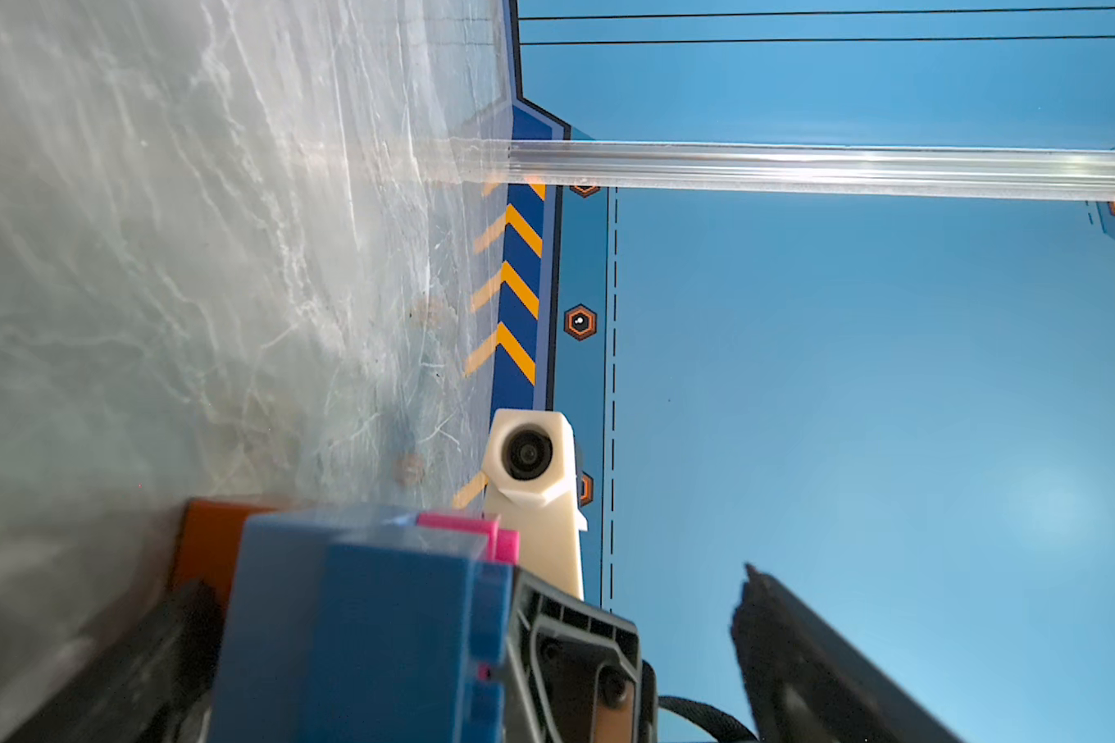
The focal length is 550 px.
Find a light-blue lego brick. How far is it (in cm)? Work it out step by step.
Position in the image: (402, 710)
Edges: (313, 657), (491, 670)
Apparent span = sqrt((491 - 313)^2 + (670 - 657)^2) = 178 px
Actual span: about 2.4 cm
Distance = focal length * actual span / apparent span = 550 * 2.4 / 178 = 7.4 cm
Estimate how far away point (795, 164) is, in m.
0.74
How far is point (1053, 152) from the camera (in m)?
0.69
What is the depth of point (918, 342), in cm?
69.0
